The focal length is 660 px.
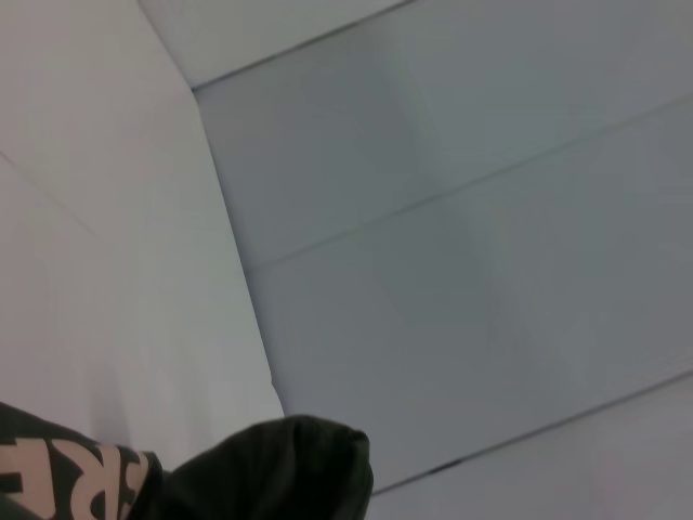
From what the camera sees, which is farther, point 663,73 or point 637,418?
point 663,73

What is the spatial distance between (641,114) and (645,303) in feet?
0.98

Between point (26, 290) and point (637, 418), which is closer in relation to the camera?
point (26, 290)

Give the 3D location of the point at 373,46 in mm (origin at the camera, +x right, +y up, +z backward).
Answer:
(58, 373, -1132)

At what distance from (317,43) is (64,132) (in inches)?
27.85

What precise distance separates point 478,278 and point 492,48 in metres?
0.41

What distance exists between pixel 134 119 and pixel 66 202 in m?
0.29

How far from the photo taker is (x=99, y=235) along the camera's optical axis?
0.52 metres

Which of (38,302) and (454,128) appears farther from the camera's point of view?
(454,128)

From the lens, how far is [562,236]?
0.93 metres

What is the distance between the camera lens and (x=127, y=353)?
0.48 metres

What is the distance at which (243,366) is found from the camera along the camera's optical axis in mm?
785

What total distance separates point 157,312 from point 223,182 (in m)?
0.54

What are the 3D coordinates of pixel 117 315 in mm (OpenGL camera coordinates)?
(-164, -38, -491)

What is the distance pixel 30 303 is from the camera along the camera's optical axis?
0.38 meters

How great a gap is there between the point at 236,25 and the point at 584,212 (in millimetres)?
618

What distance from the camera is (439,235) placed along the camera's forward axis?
0.97 meters

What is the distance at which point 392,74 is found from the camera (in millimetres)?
1101

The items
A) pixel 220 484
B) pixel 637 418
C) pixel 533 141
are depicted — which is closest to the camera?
pixel 220 484

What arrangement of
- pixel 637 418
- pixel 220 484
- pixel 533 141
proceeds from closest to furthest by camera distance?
pixel 220 484
pixel 637 418
pixel 533 141

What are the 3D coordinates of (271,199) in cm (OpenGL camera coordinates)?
(-10.8, 10.3, -105.2)

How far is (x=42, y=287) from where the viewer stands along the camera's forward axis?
0.40 m

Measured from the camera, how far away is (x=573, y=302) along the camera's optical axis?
89.0cm
